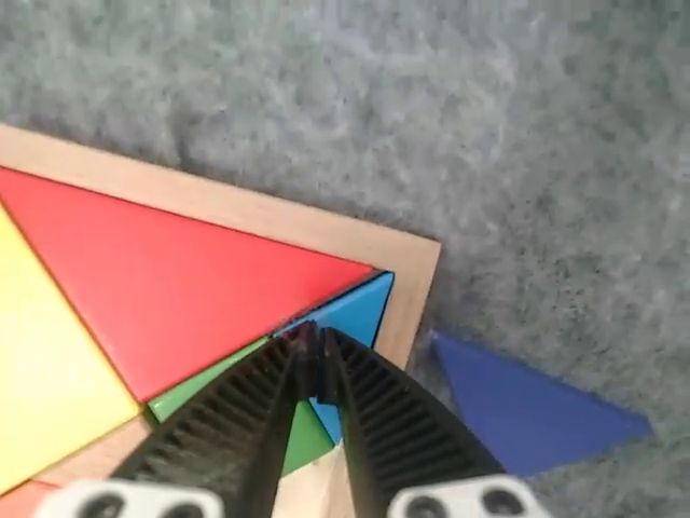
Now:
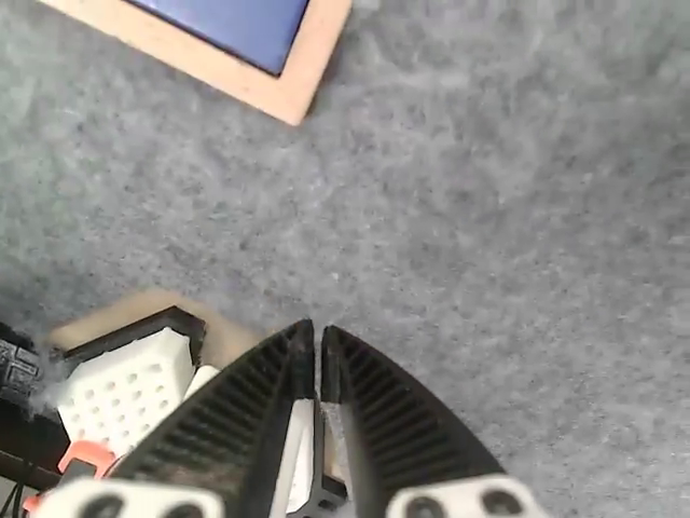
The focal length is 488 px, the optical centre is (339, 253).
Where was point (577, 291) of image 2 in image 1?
out of view
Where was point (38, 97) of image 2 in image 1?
out of view
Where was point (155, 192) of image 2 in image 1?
out of view
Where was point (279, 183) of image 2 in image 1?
out of view
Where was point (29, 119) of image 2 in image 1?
out of view
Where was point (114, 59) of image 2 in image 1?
out of view
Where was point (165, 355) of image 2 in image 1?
out of view
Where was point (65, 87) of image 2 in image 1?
out of view
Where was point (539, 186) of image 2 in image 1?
out of view
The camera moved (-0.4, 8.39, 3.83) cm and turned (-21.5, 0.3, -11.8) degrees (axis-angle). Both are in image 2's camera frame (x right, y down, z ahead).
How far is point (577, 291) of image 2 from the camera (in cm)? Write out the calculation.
Match in image 1: out of view, so can't triangulate
Depth by eye ≈ 16.4 cm
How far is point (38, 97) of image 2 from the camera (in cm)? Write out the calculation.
Match in image 1: out of view, so can't triangulate
Depth by eye ≈ 14.1 cm
